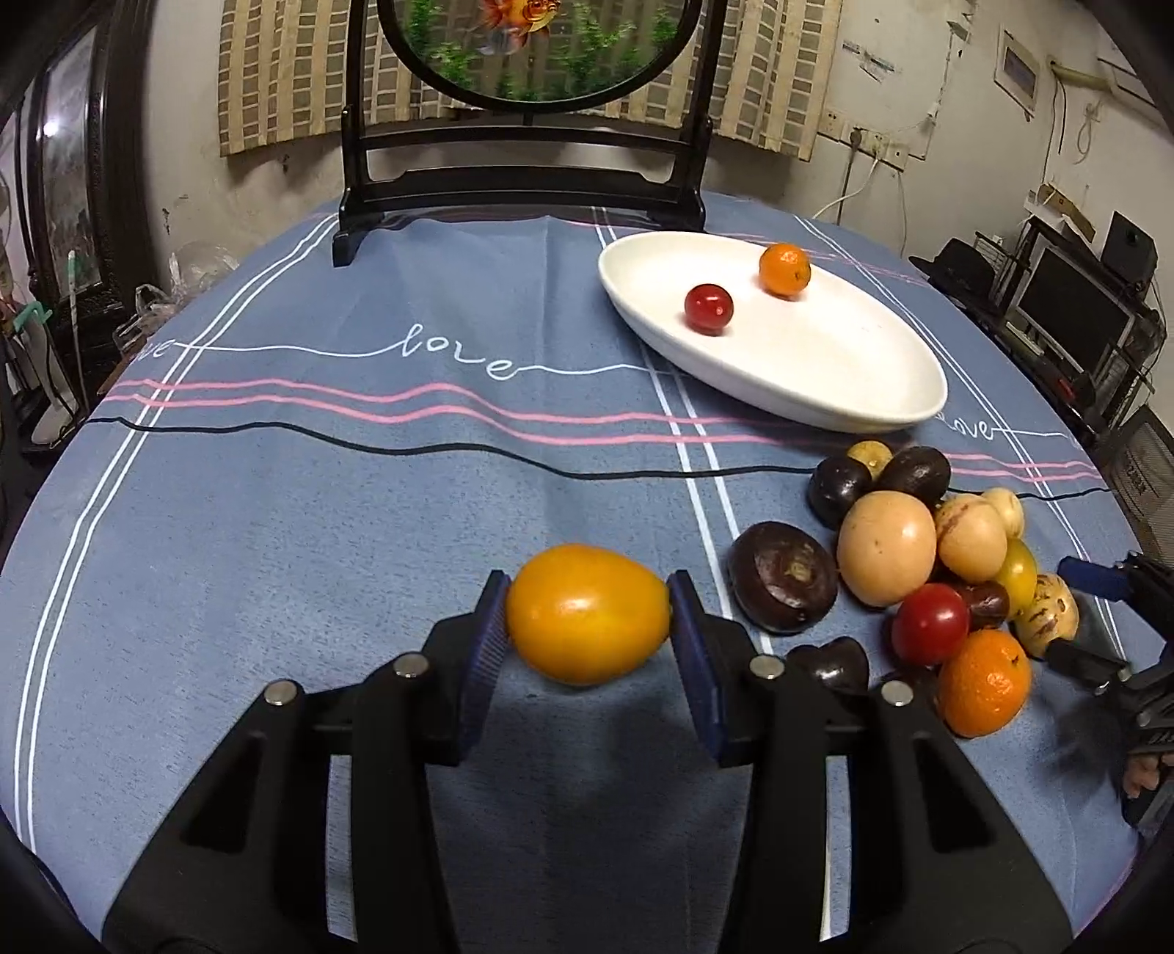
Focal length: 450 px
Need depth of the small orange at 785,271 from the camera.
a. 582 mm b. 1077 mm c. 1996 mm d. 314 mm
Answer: d
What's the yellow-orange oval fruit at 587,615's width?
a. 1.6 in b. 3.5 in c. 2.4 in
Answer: a
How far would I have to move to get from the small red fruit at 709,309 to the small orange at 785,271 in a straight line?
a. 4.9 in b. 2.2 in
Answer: a
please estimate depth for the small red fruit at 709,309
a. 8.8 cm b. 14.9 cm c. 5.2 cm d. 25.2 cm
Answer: d
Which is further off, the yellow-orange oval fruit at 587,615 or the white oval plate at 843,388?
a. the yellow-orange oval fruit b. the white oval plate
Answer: b
